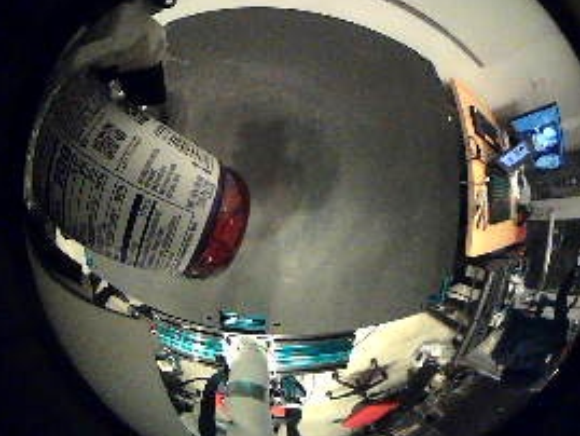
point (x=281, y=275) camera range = 0.304 metres
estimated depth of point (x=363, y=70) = 0.300 metres
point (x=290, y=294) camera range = 0.305 metres
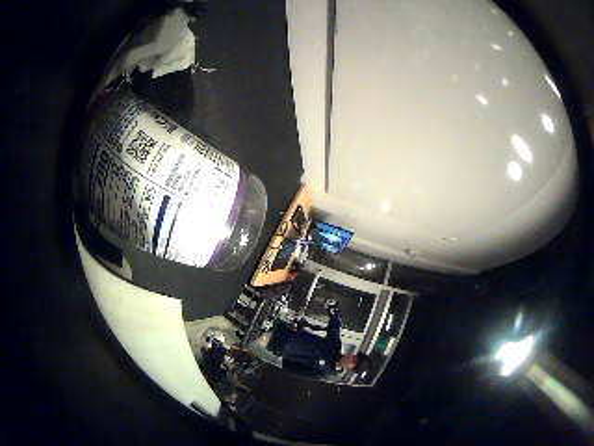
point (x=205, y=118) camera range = 0.237 metres
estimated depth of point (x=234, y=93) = 0.286 metres
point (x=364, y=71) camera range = 0.374 metres
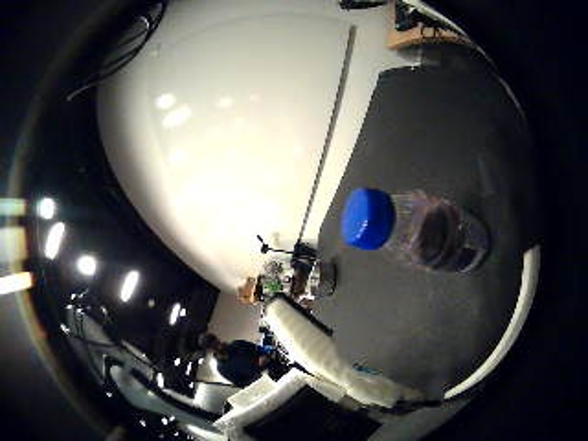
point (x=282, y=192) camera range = 1.002 metres
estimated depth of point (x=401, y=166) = 0.293 metres
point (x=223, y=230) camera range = 1.521 metres
